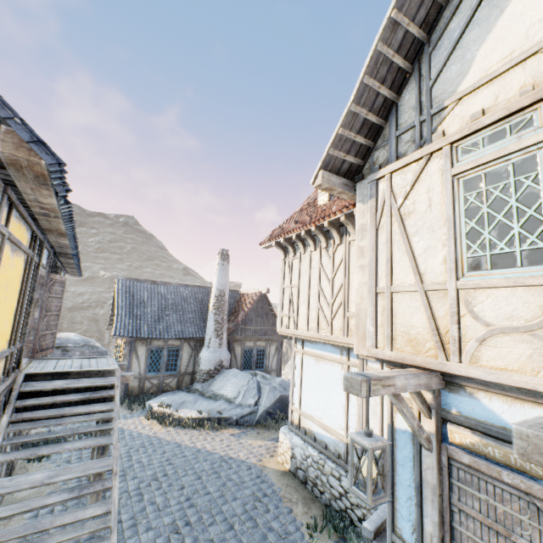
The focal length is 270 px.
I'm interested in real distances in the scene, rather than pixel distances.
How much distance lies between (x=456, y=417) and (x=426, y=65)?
16.5ft

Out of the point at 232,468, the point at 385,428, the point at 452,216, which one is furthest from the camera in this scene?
the point at 232,468

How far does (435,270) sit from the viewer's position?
3.50m

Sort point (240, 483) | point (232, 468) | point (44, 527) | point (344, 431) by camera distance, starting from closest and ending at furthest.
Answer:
1. point (44, 527)
2. point (344, 431)
3. point (240, 483)
4. point (232, 468)

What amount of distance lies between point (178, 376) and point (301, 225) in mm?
11447

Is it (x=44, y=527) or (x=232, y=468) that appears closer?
(x=44, y=527)

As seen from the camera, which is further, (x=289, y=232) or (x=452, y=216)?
(x=289, y=232)

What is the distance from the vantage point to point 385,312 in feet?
13.2

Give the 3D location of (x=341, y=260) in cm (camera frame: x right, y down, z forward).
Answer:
(173, -26, 670)

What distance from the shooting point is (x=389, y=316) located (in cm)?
397

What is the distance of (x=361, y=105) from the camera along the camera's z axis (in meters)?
4.51

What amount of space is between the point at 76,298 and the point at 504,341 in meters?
61.1

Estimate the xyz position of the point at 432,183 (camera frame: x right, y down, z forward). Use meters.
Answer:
(2.19, -1.20, 3.70)

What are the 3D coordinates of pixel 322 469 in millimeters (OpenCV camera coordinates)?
(1303, 5028, 6891)

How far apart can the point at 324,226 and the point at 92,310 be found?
53095mm

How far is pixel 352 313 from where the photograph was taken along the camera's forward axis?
20.2 ft

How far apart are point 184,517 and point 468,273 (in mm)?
7433

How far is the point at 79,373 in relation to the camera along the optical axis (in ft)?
19.5

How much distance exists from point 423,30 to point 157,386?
1601cm

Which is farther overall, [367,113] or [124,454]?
[124,454]

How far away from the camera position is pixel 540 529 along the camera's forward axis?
8.18ft

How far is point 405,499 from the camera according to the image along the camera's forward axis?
144 inches

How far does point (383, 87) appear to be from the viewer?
4.43 m
